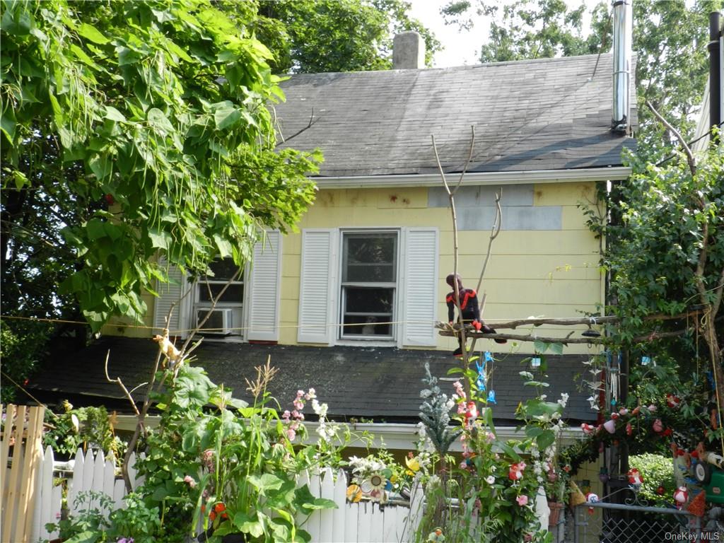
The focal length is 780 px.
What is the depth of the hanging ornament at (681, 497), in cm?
576.6
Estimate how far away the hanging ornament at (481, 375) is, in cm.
610.2
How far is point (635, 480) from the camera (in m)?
6.590
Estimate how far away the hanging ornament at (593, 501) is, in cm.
587.1
